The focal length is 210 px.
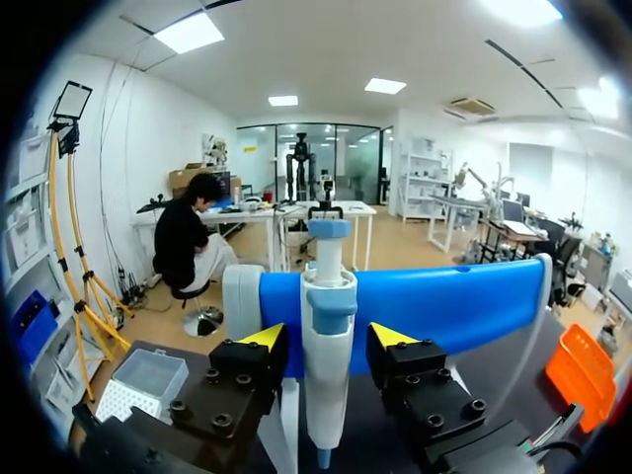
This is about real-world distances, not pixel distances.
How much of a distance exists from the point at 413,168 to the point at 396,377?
470.6 cm

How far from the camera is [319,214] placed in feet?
5.075

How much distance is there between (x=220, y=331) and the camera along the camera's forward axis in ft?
4.379

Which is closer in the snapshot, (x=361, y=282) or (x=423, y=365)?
(x=423, y=365)

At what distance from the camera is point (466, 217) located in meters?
3.827

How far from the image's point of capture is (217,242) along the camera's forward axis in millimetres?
1388

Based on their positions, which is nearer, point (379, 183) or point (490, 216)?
point (490, 216)

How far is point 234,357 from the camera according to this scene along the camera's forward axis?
69mm

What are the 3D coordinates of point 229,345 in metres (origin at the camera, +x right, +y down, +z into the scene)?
(-0.043, 0.043, 0.078)

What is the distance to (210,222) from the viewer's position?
1448mm

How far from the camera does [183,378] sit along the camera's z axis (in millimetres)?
245

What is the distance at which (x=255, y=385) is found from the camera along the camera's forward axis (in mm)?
63

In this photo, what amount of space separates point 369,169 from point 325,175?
14.382 ft

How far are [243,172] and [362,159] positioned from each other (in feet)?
10.821

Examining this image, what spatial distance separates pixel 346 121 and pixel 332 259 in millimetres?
5865

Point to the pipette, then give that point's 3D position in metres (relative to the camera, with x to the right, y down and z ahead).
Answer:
(328,396), at (0.001, 0.076, 0.088)

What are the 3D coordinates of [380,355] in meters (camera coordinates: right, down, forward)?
(0.024, 0.048, 0.082)

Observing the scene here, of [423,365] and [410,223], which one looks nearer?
[423,365]
